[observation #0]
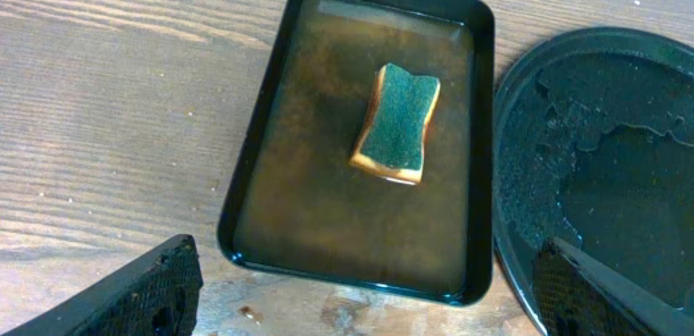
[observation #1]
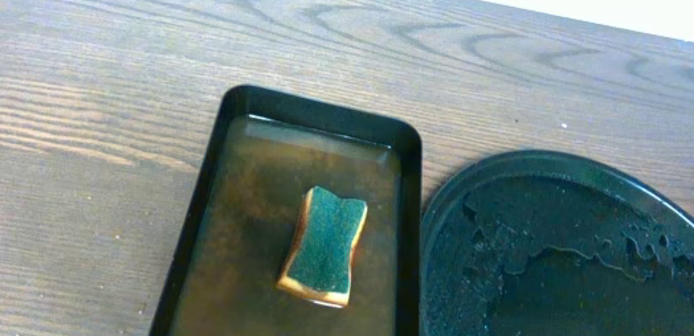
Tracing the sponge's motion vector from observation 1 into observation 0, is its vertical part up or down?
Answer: Up
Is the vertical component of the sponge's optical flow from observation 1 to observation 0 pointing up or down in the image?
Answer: Up
